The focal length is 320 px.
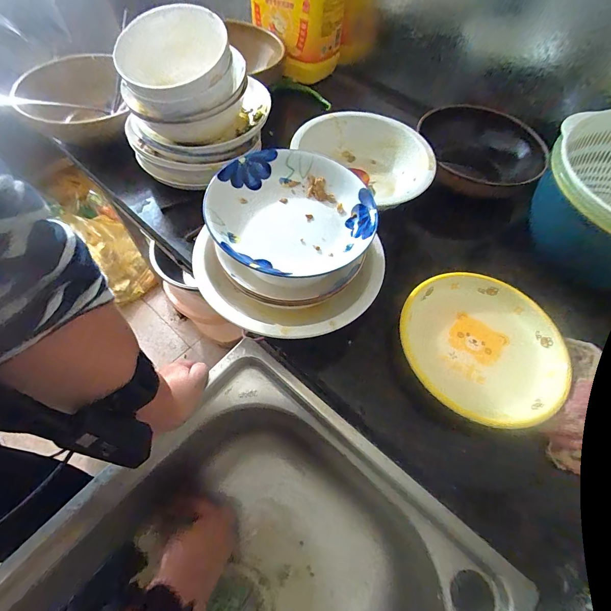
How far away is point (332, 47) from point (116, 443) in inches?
32.36

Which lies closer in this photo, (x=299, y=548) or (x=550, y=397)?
(x=550, y=397)

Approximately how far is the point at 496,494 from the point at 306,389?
0.230m

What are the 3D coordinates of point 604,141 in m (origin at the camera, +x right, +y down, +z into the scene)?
(0.456, -0.251, 0.489)

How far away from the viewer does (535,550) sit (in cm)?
31.4

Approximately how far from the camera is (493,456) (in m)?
0.358

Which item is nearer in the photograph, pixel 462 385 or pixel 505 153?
pixel 462 385

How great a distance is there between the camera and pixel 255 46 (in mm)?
713

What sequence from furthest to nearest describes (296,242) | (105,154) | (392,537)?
1. (105,154)
2. (392,537)
3. (296,242)

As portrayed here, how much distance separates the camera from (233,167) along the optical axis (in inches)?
14.96

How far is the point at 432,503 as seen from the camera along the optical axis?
33.7cm

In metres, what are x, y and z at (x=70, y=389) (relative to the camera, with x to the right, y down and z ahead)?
(-0.182, 0.065, 0.249)

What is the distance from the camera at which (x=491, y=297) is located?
1.451 feet

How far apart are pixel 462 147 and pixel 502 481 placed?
1.866 feet

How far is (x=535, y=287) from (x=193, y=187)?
55.9 centimetres

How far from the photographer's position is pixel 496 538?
0.319 m

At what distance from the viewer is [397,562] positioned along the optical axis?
41.7cm

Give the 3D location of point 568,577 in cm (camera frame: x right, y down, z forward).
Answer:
(24.7, 25.5, 30.2)

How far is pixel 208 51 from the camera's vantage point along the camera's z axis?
17.91 inches

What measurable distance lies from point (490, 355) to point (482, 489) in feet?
0.513

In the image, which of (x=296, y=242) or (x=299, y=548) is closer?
(x=296, y=242)

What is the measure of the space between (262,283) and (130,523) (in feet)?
1.178

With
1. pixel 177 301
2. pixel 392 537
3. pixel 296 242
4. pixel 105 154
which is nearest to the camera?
pixel 296 242
